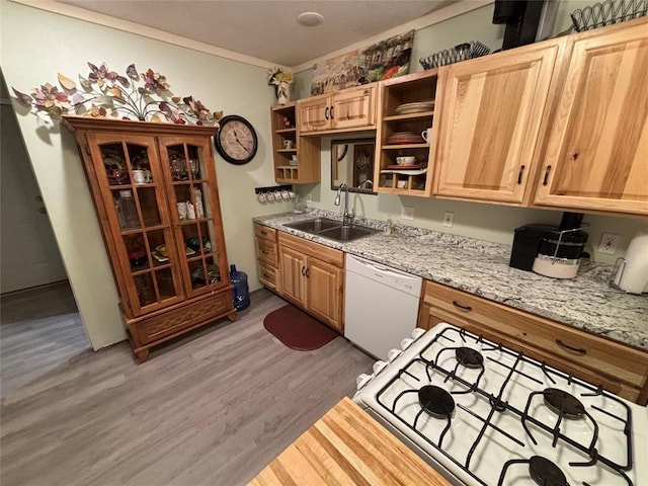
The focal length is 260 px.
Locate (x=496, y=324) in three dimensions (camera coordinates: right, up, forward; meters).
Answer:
(0.89, -0.42, 1.35)

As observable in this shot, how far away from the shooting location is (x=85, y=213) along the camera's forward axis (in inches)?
79.1

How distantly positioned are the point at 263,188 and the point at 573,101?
2.55 metres

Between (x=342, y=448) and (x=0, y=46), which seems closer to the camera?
(x=342, y=448)

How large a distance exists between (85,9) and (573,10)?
2974mm

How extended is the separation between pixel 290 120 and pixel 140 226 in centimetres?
185

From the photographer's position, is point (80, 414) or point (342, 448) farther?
point (80, 414)

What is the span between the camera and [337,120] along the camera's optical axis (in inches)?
85.1

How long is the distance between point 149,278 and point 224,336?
813 millimetres

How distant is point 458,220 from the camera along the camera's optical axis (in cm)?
196

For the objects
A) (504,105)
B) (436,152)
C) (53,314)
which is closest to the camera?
(504,105)

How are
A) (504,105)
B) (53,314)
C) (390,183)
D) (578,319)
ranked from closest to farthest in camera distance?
(578,319) → (504,105) → (390,183) → (53,314)

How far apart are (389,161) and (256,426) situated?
6.75 feet

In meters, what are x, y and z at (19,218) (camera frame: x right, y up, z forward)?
(-3.60, 0.29, 3.08)

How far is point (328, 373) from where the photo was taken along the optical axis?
1.99 meters

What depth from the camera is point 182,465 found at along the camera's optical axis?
141 cm

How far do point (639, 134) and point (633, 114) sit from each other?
0.28ft

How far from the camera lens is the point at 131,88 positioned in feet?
6.63

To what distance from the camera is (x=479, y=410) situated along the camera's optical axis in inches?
26.9

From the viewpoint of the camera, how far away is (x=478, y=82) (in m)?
1.44

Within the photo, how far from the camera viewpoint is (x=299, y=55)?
99.4 inches

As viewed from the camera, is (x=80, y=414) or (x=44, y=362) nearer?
(x=80, y=414)

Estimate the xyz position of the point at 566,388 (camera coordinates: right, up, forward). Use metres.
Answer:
(0.71, -0.42, 0.76)
